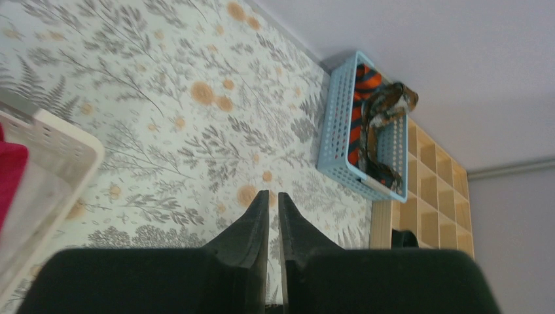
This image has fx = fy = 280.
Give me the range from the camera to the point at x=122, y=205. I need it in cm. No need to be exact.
35 cm
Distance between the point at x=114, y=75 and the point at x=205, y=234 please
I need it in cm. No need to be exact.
25 cm
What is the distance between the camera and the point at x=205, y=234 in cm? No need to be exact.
40 cm
